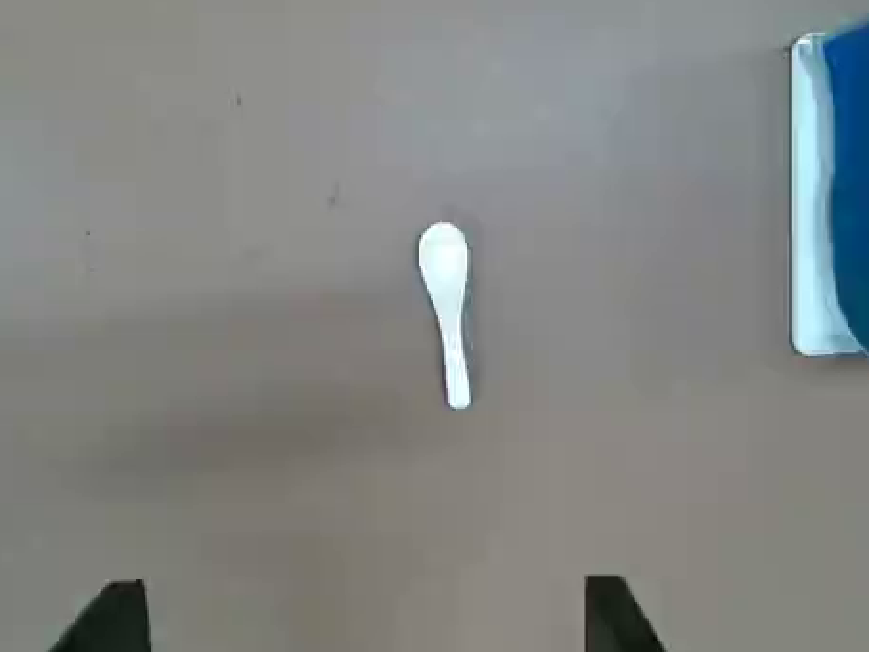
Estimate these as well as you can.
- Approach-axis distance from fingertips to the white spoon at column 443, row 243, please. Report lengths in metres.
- Around 0.414m
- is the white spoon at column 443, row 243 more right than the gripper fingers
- Yep
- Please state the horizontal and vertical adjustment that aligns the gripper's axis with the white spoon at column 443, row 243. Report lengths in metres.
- Right by 0.029m, up by 0.067m
